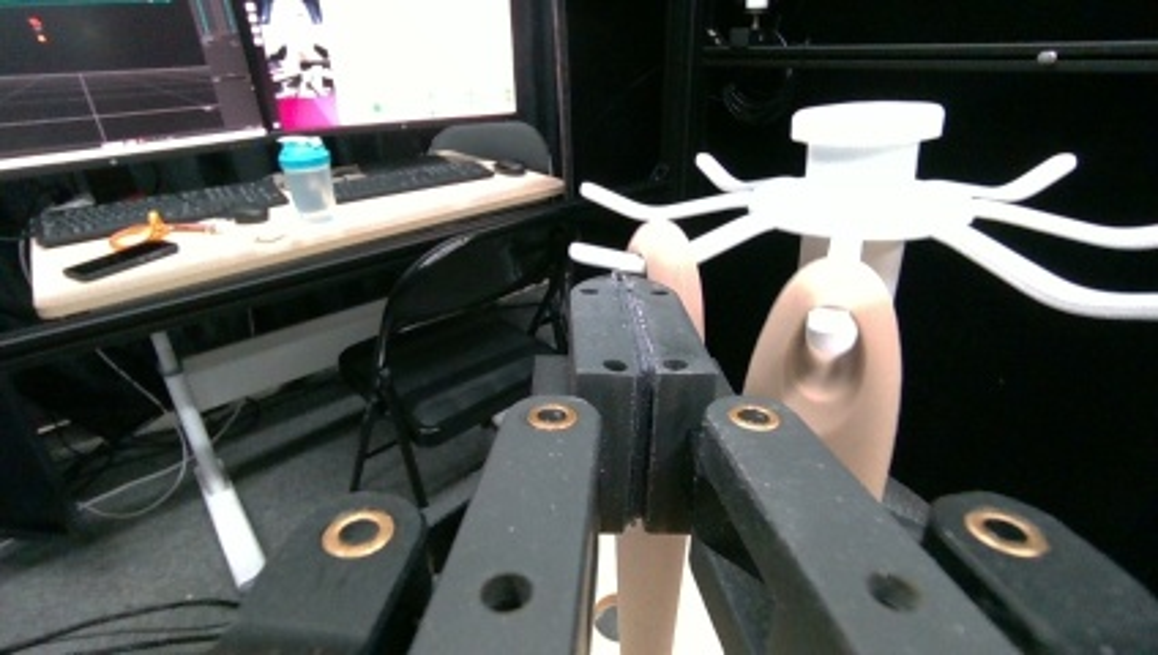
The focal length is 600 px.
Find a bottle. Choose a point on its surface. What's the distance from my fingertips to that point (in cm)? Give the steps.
Where the fingertips would meet: at (631, 338), depth ≈ 11.2 cm
Bottle: at (304, 159), depth ≈ 114.5 cm
Ahead = object depth - fingertip depth = 114.5 - 11.2 = 103.3 cm
Right of the fingertips ≈ -54.2 cm
Down from the fingertips ≈ -32.9 cm
Straight-line distance = √(ahead² + right² + down²) = √(103.3² + (-54.2)² + (-32.9)²) = 121.2 cm
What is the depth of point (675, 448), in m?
0.088
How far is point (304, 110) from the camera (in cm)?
139.7
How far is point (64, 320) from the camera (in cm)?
78.6
